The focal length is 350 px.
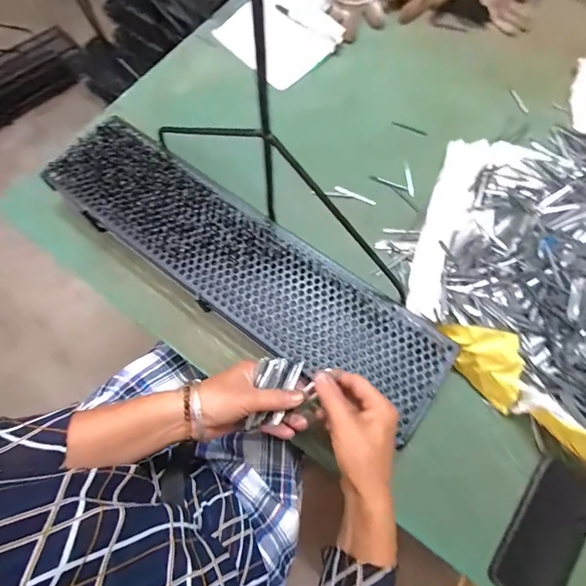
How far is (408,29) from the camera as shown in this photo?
713 mm

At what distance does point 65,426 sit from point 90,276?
0.273 m

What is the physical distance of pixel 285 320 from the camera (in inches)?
17.47

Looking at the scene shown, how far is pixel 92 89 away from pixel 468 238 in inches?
63.28

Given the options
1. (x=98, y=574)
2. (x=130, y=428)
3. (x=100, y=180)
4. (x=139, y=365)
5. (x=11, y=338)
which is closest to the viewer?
(x=98, y=574)

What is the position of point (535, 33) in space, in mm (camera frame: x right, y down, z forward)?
(479, -513, 696)

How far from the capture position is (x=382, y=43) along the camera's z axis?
0.701m

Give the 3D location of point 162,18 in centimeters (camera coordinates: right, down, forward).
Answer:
(-41.7, -87.9, 112.9)

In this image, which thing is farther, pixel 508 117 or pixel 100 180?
pixel 508 117

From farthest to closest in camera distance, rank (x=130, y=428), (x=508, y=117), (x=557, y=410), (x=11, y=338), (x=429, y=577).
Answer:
(x=11, y=338), (x=429, y=577), (x=508, y=117), (x=557, y=410), (x=130, y=428)

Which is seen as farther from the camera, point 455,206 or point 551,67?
point 551,67

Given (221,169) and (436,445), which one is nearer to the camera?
(436,445)

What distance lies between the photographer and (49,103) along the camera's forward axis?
56.42 inches

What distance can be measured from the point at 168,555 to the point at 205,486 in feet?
0.519

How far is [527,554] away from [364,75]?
80.4cm

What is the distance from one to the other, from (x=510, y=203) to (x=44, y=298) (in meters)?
1.339

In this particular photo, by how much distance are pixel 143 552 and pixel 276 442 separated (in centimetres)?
24.5

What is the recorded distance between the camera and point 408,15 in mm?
712

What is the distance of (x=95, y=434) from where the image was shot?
32.8cm

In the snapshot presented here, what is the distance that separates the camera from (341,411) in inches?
13.36

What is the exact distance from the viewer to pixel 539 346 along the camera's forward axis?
495 mm

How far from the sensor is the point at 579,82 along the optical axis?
0.657 metres

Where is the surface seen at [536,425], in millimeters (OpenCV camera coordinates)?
(316, 172, 458)
